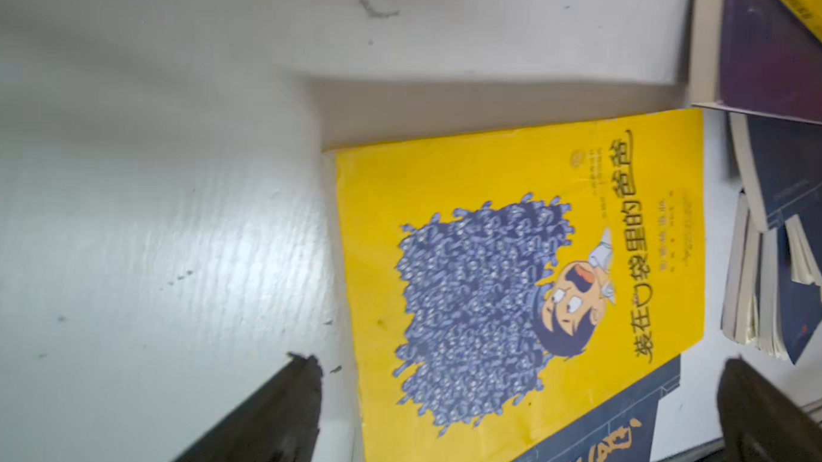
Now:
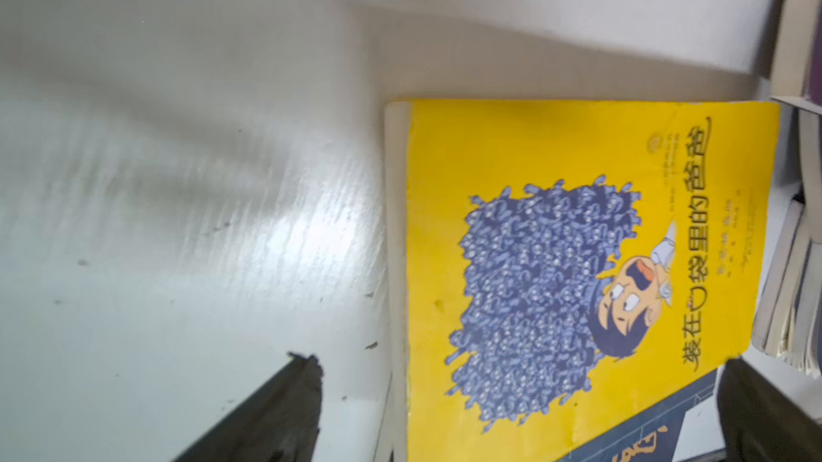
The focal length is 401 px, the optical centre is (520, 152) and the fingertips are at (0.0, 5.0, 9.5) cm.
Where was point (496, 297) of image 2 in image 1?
[438, 312]
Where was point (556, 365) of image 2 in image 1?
[505, 369]
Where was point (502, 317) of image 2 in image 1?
[445, 329]
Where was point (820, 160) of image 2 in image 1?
[752, 155]
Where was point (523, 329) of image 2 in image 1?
[467, 339]
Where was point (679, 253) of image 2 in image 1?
[617, 255]
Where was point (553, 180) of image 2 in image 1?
[480, 203]
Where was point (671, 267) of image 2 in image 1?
[611, 268]
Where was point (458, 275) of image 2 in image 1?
[397, 296]
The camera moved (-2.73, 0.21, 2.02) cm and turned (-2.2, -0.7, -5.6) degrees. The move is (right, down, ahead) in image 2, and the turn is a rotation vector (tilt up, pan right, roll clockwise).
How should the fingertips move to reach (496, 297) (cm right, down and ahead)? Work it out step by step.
Match in image 1: (438, 312)
Lens distortion: small
Without the rotation = (438, 312) rotated by (2.2, 0.7, 5.6) degrees = (430, 286)
Disparity in x = 430 - 496 = -66 px
Pixels from centre = 430 - 520 = -90 px
Depth = (focal length * move right - pixels from centre * move ahead) / disparity = (401 * (-2.73) - (-90) * 2.02) / (-66) = (-1094.73 - (-181.8)) / (-66) = -912.93 / (-66) = 13.8 cm
Right of the camera: about -0.8 cm
Down from the camera: about 4.7 cm
From the fingertips = (right, down, depth) - fingertips = (-0.8, 4.7, 13.8) - (0.0, 5.0, 9.5) = (-0.8, -0.3, 4.3) cm
Between the fingers? no
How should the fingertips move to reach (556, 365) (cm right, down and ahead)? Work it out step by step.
Match in image 1: (505, 369)
Lens distortion: small
Without the rotation = (505, 369) rotated by (2.2, 0.7, 5.6) degrees = (490, 347)
Disparity in x = 490 - 556 = -66 px
Pixels from centre = 490 - 520 = -30 px
Depth = (focal length * move right - pixels from centre * move ahead) / disparity = (401 * (-2.73) - (-30) * 2.02) / (-66) = (-1094.73 - (-60.6)) / (-66) = -1034.13 / (-66) = 15.7 cm
Right of the camera: about 1.4 cm
Down from the camera: about 7.8 cm
From the fingertips = (right, down, depth) - fingertips = (1.4, 7.8, 15.7) - (0.0, 5.0, 9.5) = (1.4, 2.8, 6.2) cm
Between the fingers? no
